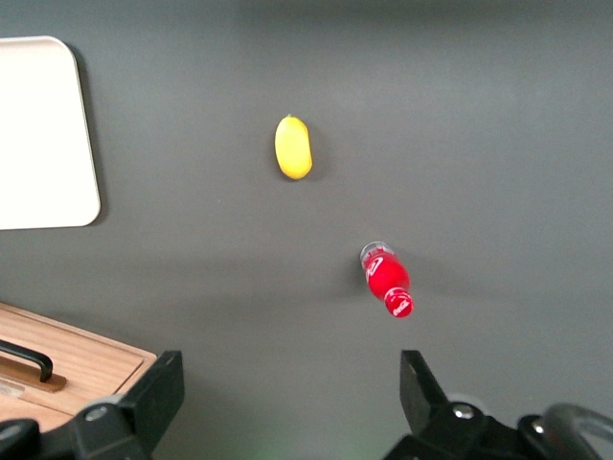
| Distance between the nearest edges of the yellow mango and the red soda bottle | 5.4 inches |
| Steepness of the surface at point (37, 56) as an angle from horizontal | 0° |
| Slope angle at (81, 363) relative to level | 85° |
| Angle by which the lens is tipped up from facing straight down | 12° |
